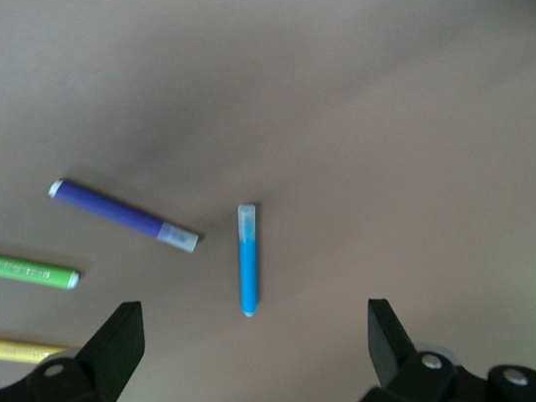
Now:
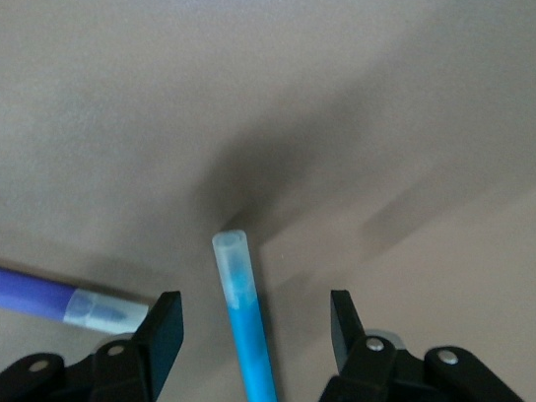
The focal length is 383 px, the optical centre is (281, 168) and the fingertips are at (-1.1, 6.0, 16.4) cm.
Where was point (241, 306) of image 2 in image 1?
[247, 242]
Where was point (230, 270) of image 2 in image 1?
[244, 224]
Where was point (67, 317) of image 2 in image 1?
[159, 237]
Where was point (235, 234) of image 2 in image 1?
[250, 206]
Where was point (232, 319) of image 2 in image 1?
[240, 248]
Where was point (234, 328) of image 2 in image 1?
[240, 253]
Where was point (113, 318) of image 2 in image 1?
[181, 240]
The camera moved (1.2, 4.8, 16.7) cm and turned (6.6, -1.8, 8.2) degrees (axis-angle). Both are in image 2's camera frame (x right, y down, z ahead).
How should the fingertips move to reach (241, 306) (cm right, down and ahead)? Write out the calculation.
Same point in image 1: (247, 242)
Lens distortion: small
Without the rotation = (247, 242) rotated by (-6.6, 1.8, -8.2) degrees = (273, 292)
Shift in x = 273 − 241 = 32 px
Pixels from centre = 273 − 281 = -8 px
Depth = (focal length × move right − pixels from centre × move ahead) ÷ shift = (383 × 1.2 − (-8) × 16.7) ÷ 32 = (459.6 − (-133.6)) ÷ 32 = 593.2 ÷ 32 = 18.5 cm
Right of the camera = (x − centre x) × depth ÷ focal length = (241 − 281) × 18.5 ÷ 383 = -1.9 cm
Down from the camera = (y − centre y) × depth ÷ focal length = (306 − 168) × 18.5 ÷ 383 = 6.7 cm
Offset = (right, down, depth) − fingertips = (-1.9, 6.7, 18.5) − (-1.1, 6.0, 16.4) = (-0.8, 0.7, 2.1) cm
Would the fingertips close on that exact spot? no
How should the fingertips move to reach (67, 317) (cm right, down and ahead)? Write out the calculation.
Same point in image 1: (159, 237)
Lens distortion: small
Without the rotation = (159, 237) rotated by (-6.6, 1.8, -8.2) degrees = (183, 299)
Shift in x = 183 − 67 = 116 px
Pixels from centre = 183 − 281 = -98 px
Depth = (focal length × move right − pixels from centre × move ahead) ÷ shift = (383 × 1.2 − (-98) × 16.7) ÷ 116 = (459.6 − (-1636.6)) ÷ 116 = 2096.2 ÷ 116 = 18.1 cm
Right of the camera ≈ -10.2 cm
Down from the camera ≈ 7.2 cm
Offset = (right, down, depth) − fingertips = (-10.2, 7.2, 18.1) − (-1.1, 6.0, 16.4) = (-9.1, 1.2, 1.7) cm
Would the fingertips close on that exact spot? no
